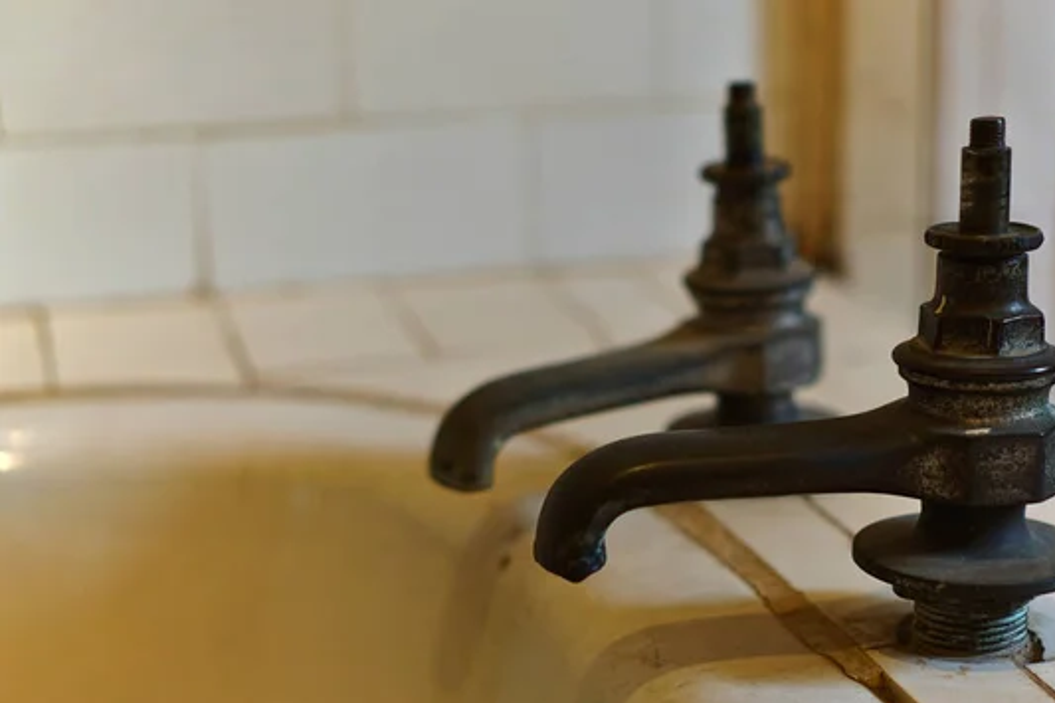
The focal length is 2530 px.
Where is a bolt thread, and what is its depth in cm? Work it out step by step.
Position in the image: (968, 628)
Opposite edges: (913, 628), (1026, 626)
Apparent span = √((1026 - 913)² + (628 - 626)²) = 113 px
True span ≈ 2.1 cm
Depth = focal length · true span / apparent span = 2530 · 2.1 / 113 = 47.0 cm
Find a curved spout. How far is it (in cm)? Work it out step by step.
Position in the image: (721, 476)
Opposite edges: (543, 515), (919, 436)
Apparent span = √((919 - 543)² + (515 - 436)²) = 384 px
True span ≈ 7.1 cm
Depth = focal length · true span / apparent span = 2530 · 7.1 / 384 = 46.8 cm
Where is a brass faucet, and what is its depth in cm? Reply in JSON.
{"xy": [899, 446], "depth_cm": 46.8}
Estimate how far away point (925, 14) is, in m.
0.704
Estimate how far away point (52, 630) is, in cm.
63.2
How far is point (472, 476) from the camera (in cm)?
53.8
